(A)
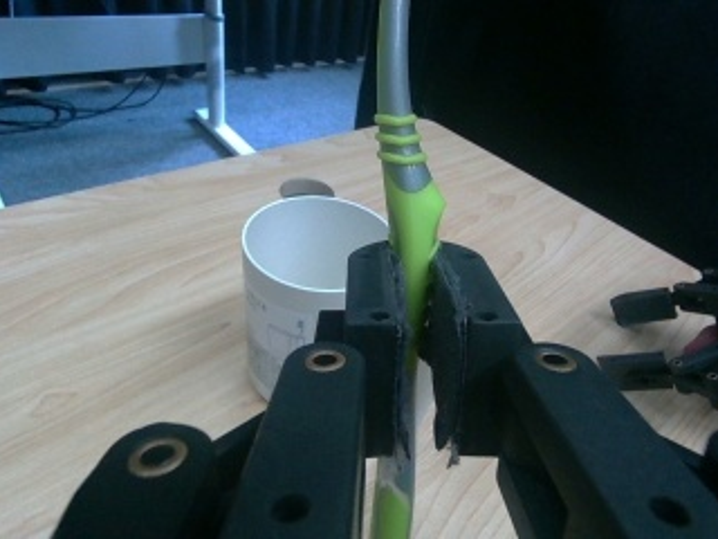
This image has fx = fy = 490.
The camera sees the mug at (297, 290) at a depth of 20.6cm.
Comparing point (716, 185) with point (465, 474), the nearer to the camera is point (465, 474).
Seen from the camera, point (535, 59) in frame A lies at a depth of 123.0cm.
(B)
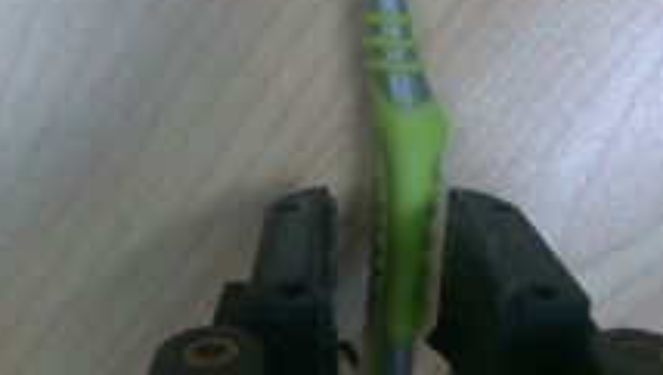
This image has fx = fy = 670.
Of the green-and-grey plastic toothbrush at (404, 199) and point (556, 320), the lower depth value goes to point (556, 320).
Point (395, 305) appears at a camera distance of 9.5cm.
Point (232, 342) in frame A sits 30.2cm from the camera.
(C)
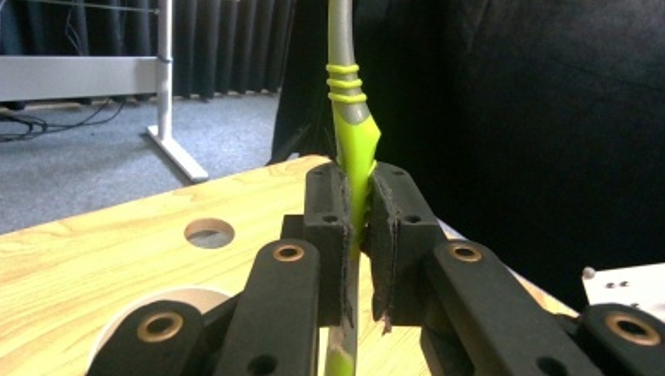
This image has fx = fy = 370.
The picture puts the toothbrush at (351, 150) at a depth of 10.0cm.
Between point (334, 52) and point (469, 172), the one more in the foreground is point (334, 52).
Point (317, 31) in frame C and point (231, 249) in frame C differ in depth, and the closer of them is point (231, 249) in frame C.
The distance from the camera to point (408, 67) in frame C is 125.9cm.
